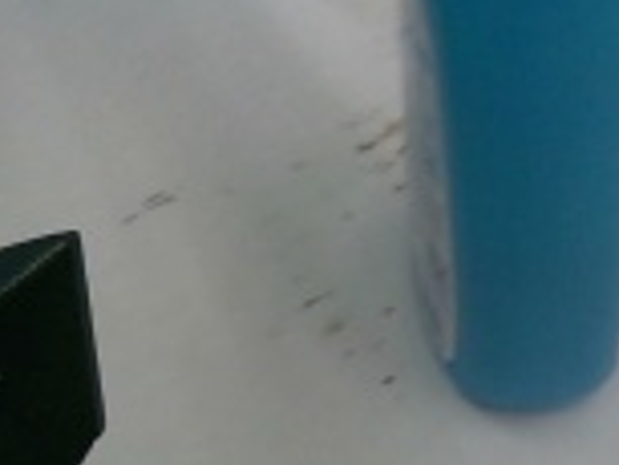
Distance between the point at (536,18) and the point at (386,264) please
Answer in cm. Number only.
12.0
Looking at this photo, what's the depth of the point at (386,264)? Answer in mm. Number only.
240
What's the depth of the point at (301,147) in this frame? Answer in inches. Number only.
10.9
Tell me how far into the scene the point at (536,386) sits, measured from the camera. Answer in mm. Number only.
190
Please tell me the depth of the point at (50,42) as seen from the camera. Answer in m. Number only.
0.339
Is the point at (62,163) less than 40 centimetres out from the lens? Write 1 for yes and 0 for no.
1
